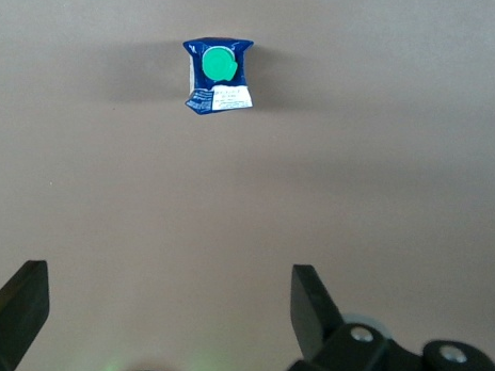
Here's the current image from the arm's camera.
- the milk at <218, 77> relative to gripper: Right: 3.1 centimeters; up: 9.3 centimeters; forward: 24.2 centimeters
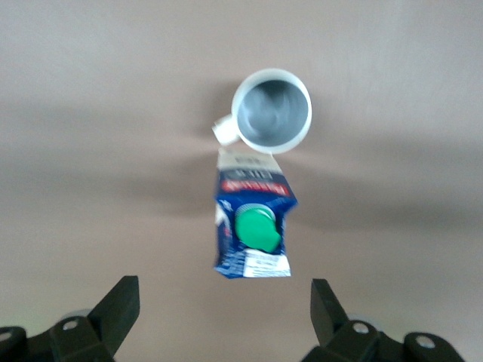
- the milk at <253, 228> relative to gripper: Right: 1.7 centimeters; up: 2.2 centimeters; forward: 6.5 centimeters
